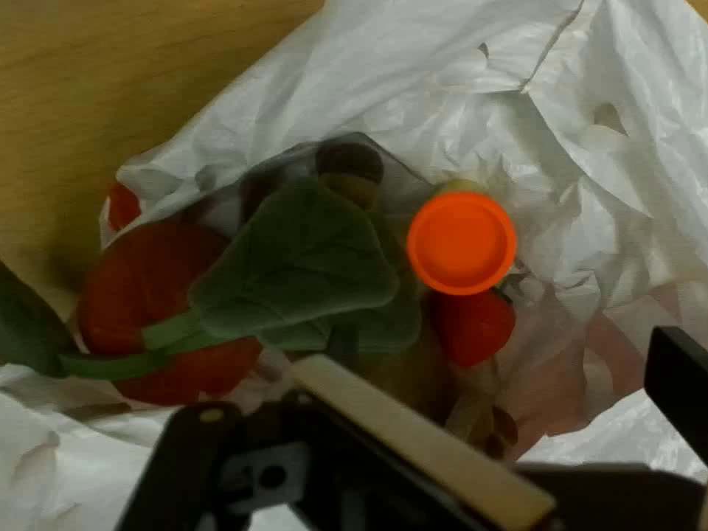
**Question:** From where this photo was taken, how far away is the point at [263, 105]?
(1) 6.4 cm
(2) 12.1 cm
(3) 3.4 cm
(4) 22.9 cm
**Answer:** 4

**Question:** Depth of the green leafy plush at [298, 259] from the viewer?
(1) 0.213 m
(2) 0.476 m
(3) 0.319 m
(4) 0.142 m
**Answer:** 1

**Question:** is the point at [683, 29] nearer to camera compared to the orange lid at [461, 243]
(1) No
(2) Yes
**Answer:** 2

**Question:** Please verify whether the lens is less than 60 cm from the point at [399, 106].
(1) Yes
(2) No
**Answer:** 1

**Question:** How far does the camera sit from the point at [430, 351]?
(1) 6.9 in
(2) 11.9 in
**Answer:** 2

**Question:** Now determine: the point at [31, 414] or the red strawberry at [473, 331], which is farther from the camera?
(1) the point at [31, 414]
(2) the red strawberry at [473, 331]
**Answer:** 2

